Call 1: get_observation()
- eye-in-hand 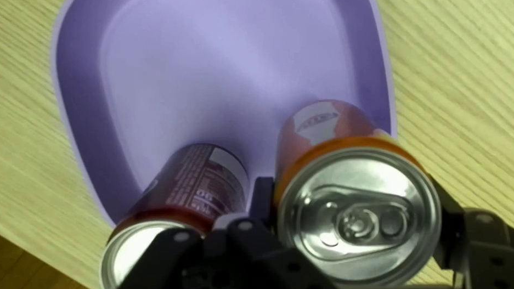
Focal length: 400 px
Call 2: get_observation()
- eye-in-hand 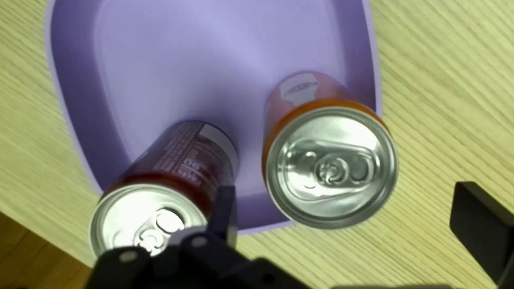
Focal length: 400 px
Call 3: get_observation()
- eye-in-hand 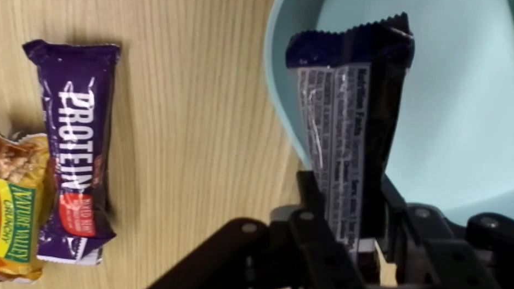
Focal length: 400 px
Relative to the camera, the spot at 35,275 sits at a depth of thirty centimetres.
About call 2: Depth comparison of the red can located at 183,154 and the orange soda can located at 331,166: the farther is the red can.
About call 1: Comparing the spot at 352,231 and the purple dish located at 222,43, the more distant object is the purple dish located at 222,43.
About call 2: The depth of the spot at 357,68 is twenty-four centimetres.
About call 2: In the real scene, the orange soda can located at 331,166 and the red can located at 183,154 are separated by eight centimetres, point to point.
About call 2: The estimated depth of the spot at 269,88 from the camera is twenty-six centimetres.
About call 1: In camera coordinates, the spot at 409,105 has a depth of twenty-five centimetres.
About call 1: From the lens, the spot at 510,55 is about twenty-four centimetres away.
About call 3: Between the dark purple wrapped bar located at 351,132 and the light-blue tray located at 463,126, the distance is twelve centimetres.
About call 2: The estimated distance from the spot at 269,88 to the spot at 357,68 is six centimetres.
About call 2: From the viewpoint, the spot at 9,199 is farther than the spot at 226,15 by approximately five centimetres.
